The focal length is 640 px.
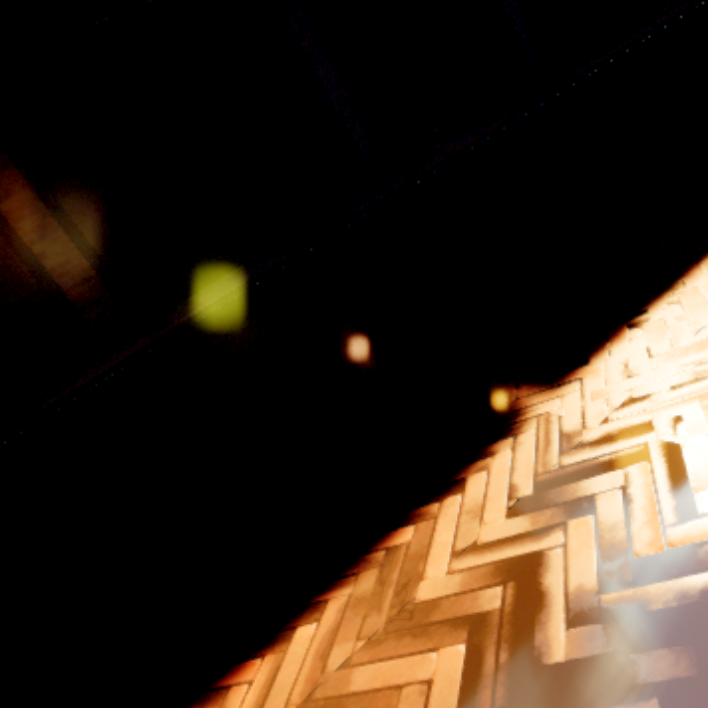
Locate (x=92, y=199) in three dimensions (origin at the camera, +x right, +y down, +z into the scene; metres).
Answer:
(-3.79, -2.26, 10.20)

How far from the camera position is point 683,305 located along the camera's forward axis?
233 centimetres

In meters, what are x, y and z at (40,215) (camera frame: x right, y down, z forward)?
(-4.29, -1.91, 9.70)

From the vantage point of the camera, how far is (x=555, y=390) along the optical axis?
229 cm

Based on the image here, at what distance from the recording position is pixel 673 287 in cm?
250

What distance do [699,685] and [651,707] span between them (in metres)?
0.10

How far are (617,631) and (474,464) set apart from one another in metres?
0.92

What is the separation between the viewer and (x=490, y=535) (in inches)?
70.3

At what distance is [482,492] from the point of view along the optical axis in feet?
6.55

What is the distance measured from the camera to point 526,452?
2051 millimetres

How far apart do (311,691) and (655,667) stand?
35.3 inches

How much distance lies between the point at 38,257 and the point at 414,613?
944 centimetres

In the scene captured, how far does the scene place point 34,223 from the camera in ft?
31.7

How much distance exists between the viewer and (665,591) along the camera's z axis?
4.25 feet

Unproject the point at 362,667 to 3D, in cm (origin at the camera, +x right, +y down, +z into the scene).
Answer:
(3, 81, 162)

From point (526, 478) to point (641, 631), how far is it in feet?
2.33

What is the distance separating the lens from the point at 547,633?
1.38 metres

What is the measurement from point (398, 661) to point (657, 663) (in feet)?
2.13
